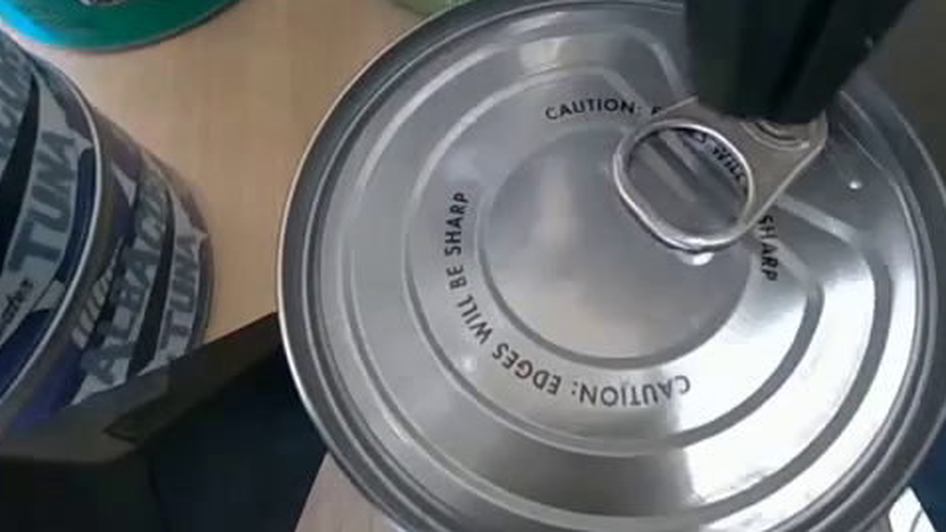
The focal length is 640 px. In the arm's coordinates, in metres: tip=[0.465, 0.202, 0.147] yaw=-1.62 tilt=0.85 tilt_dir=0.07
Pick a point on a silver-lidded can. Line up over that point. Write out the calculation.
Silver-lidded can: at (620, 273)
Spot straight below the gripper: (605, 311)
Offset right in the picture ≈ 0.003 m
Offset up in the picture ≈ -0.006 m, after correcting for the viewing angle (in raw pixels, the point is above the landing spot)
Picture right, in the arm's axes = (cos(yaw), sin(yaw)) = (cos(-1.62), sin(-1.62)) = (-0.049, -0.999)
Picture up, in the arm's axes = (-sin(yaw), cos(yaw)) = (0.999, -0.049)
Move = offset right * picture right + offset up * picture up = 0.003 * (-0.049, -0.999) + (-0.006) * (0.999, -0.049) = (-0.006, -0.003) m
Goal = tip + move = (0.465, 0.202) + (-0.006, -0.003) = (0.459, 0.199) m
Distance to move = sqrt((-0.006)^2 + (-0.003)^2) = 0.007 m
Lined up already (within 0.02 m)? 0.007 < 0.02, so yes
